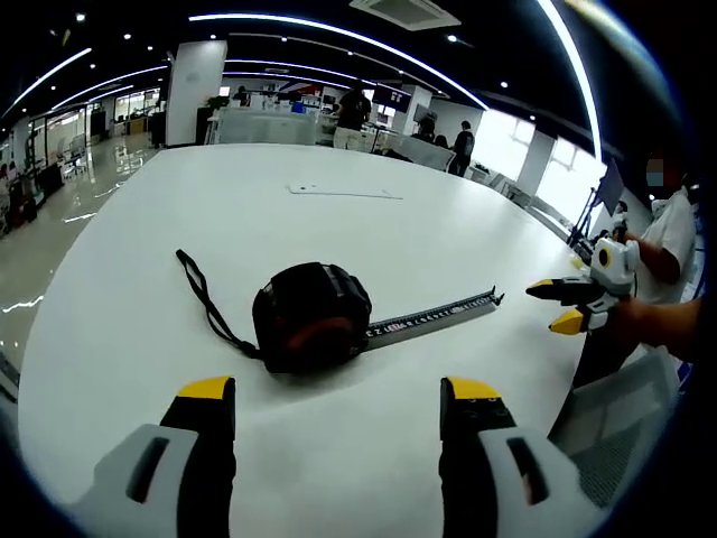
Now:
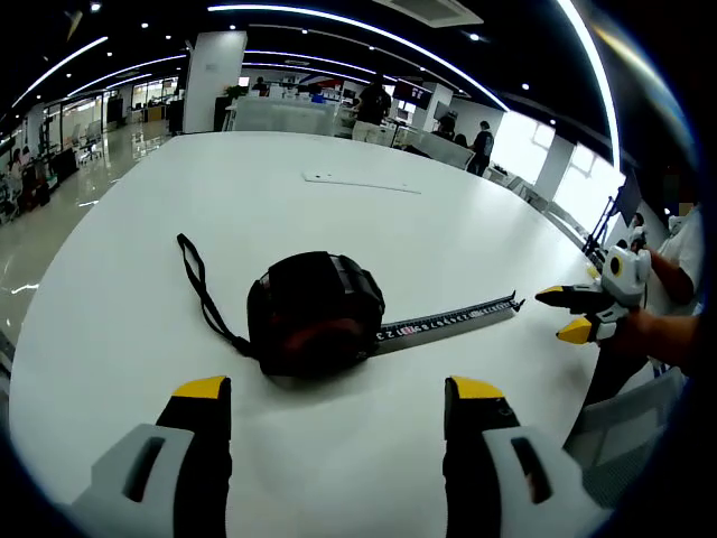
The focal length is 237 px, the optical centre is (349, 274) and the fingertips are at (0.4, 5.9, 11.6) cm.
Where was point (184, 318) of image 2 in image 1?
[186, 325]
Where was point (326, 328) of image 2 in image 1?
[323, 327]
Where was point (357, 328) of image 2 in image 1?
[350, 326]
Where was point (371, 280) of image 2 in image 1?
[358, 284]
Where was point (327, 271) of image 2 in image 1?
[321, 279]
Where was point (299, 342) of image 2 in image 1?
[300, 341]
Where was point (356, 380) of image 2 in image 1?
[350, 374]
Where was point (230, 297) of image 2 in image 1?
[235, 306]
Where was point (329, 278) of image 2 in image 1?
[323, 284]
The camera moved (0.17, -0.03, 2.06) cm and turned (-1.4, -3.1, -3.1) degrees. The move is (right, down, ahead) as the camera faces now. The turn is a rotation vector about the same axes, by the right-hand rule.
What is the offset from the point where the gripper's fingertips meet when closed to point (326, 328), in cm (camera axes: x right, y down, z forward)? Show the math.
Match in image 1: (323, 327)
Lens distortion: small
Corrected for the turn = (323, 327) rotated by (1.4, 3.1, 3.1) degrees = (333, 320)
Parallax in y = 320 - 328 = -8 px, too small to triangulate
Estimated depth ≈ 12.4 cm
Right of the camera = (x - centre x) * depth / focal length = (326 - 349) * 12.4 / 237 = -1.2 cm
Down from the camera = (y - centre y) * depth / focal length = (328 - 274) * 12.4 / 237 = 2.8 cm
Offset = (right, down, depth) - fingertips = (-1.2, 2.8, 12.4) - (0.4, 5.9, 11.6) = (-1.6, -3.1, 0.8) cm
Between the fingers? no
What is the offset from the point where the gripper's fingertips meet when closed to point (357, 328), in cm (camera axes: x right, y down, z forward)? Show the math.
Match in image 1: (350, 326)
Lens distortion: small
Corrected for the turn = (350, 326) rotated by (1.4, 3.1, 3.1) degrees = (360, 320)
Parallax in y = 320 - 328 = -8 px, too small to triangulate
Estimated depth ≈ 13.6 cm
Right of the camera = (x - centre x) * depth / focal length = (357 - 349) * 13.6 / 237 = 0.5 cm
Down from the camera = (y - centre y) * depth / focal length = (328 - 274) * 13.6 / 237 = 3.1 cm
Offset = (right, down, depth) - fingertips = (0.5, 3.1, 13.6) - (0.4, 5.9, 11.6) = (0.1, -2.8, 2.0) cm
Between the fingers? no
